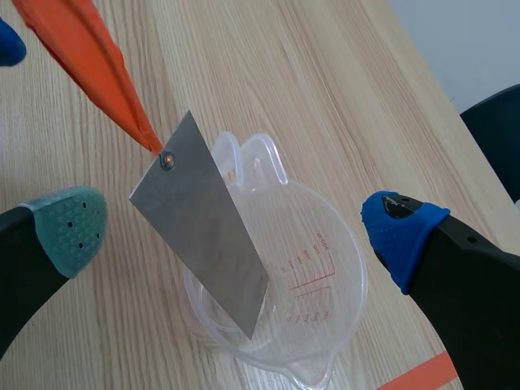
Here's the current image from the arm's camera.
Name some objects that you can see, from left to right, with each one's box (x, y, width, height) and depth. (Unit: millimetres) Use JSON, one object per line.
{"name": "orange cloth", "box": [13, 0, 149, 154], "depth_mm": 76}
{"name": "metal scraper", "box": [130, 112, 139, 226], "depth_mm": 122}
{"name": "clear plastic measuring cup", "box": [183, 132, 184, 257], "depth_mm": 234}
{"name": "black chair", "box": [461, 84, 59, 118], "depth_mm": 507}

